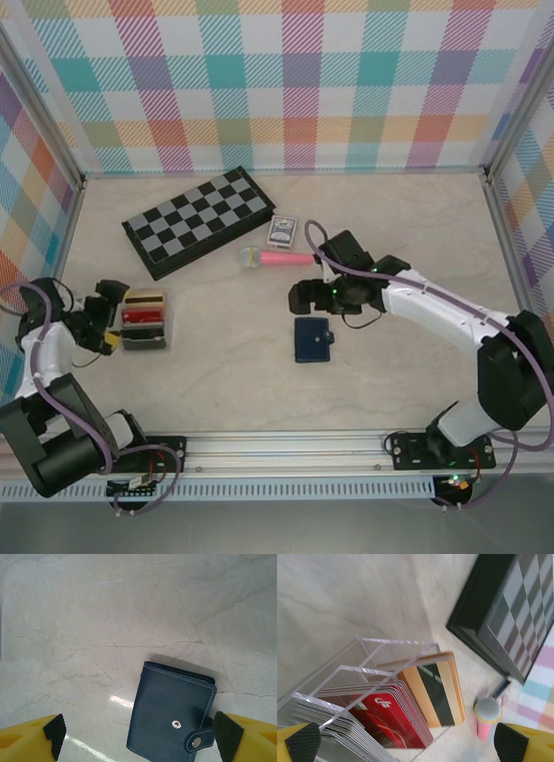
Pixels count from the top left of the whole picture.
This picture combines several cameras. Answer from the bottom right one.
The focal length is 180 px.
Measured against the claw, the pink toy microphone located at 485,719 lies right.
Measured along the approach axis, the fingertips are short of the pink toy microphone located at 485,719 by 0.202 m.
